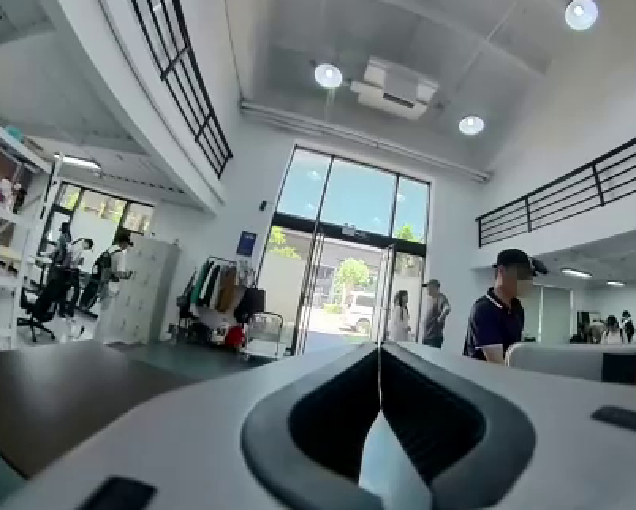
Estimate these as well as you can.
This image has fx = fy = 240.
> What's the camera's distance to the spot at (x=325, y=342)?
4.85 metres.
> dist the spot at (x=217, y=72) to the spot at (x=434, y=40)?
4.02 metres.
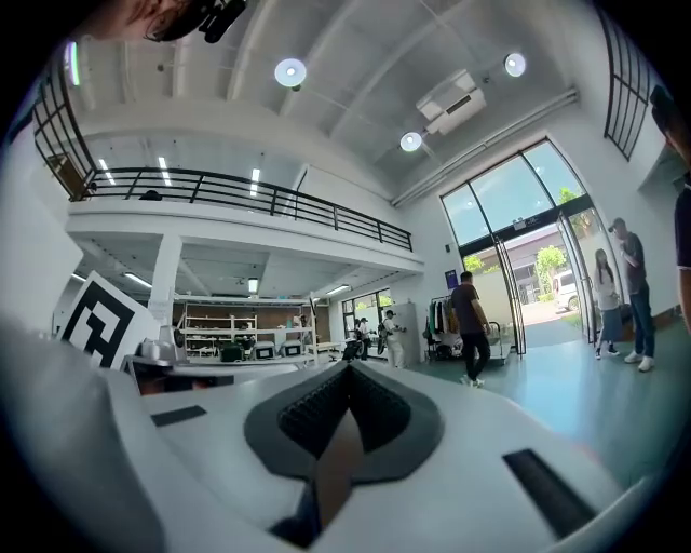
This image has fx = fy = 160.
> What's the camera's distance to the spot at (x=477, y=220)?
3.40 metres.
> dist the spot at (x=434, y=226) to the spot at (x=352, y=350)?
4.07 metres.
